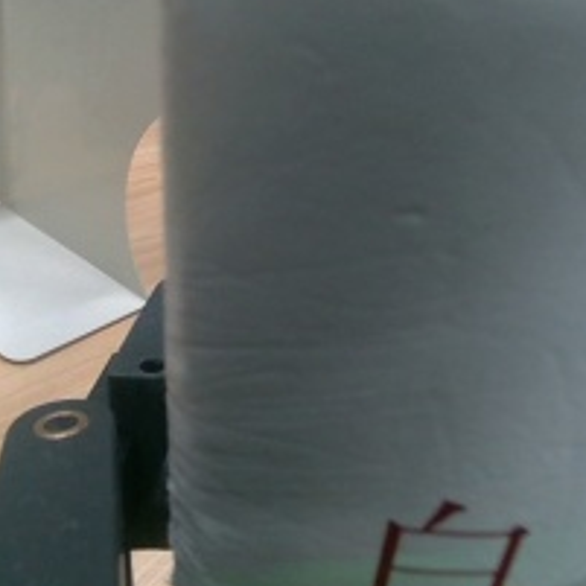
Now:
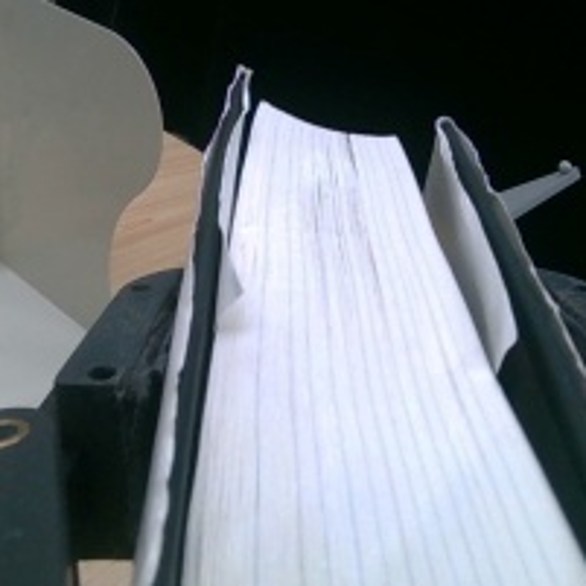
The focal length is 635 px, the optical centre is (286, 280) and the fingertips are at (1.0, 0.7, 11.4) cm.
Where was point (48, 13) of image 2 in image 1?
out of view
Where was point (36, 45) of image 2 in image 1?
out of view
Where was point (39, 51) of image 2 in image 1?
out of view
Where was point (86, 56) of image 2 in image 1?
out of view
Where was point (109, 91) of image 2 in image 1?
[125, 21]
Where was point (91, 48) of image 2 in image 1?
out of view
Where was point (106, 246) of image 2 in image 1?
[121, 194]
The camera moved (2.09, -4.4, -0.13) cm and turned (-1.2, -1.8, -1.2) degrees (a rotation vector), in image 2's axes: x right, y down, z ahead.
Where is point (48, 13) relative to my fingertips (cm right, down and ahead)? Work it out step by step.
Match in image 1: out of view, so can't triangulate
Estimated depth ≈ 29.7 cm
Right of the camera = (x - centre x) · depth / focal length = (48 - 286) · 29.7 / 635 = -11.1 cm
Down from the camera = (y - centre y) · depth / focal length = (13 - 280) · 29.7 / 635 = -12.5 cm
Offset = (right, down, depth) - fingertips = (-11.1, -12.5, 29.7) - (1.0, 0.7, 11.4) = (-12.1, -13.2, 18.3) cm
Would closing now pinch that exact spot? no
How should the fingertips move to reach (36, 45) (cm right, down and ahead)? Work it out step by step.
Match in image 1: out of view, so can't triangulate
Estimated depth ≈ 31.0 cm
Right of the camera ≈ -12.3 cm
Down from the camera ≈ -11.6 cm
Offset = (right, down, depth) - fingertips = (-12.3, -11.6, 31.0) - (1.0, 0.7, 11.4) = (-13.3, -12.3, 19.6) cm
Would closing now pinch that exact spot? no
